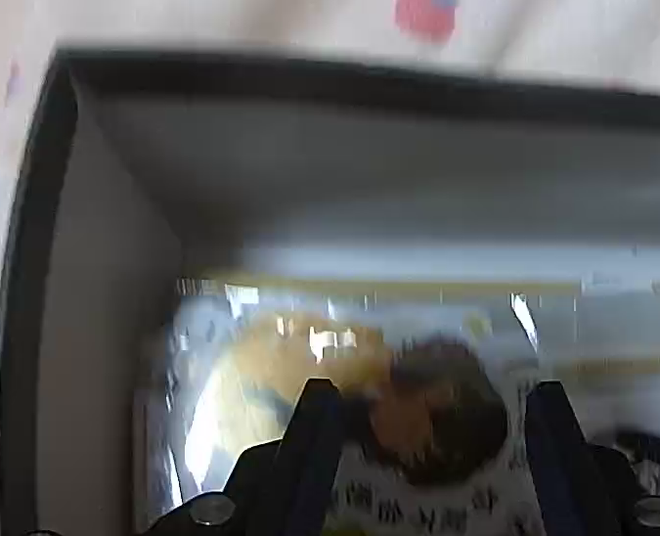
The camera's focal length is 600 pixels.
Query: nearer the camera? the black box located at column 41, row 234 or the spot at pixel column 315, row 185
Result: the black box located at column 41, row 234
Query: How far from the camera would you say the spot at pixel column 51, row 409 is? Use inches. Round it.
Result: 4 inches
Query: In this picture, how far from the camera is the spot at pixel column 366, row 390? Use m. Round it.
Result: 0.14 metres
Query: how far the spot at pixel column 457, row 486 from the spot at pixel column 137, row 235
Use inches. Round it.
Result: 4 inches
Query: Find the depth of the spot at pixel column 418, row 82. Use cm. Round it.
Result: 10 centimetres
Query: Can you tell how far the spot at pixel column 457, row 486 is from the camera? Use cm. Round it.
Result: 14 centimetres
